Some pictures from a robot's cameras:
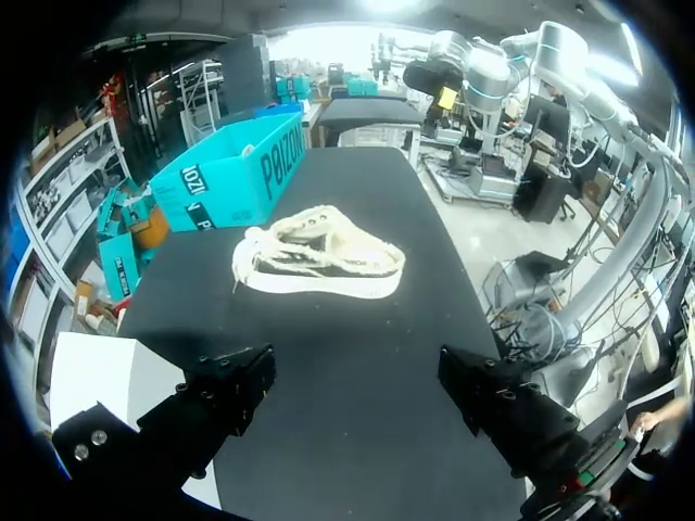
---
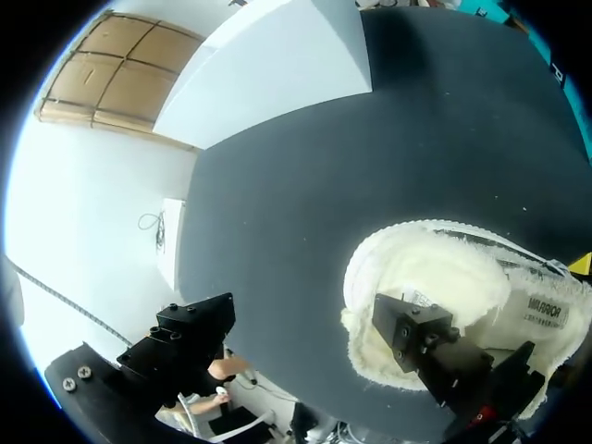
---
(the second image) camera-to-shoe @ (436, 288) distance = 12.8 centimetres
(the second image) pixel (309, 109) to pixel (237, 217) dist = 19.1 centimetres
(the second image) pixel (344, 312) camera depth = 17.6 centimetres
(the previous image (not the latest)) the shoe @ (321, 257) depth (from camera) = 26.5 centimetres
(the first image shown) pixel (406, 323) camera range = 30.7 centimetres
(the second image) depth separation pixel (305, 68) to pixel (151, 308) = 82.5 centimetres
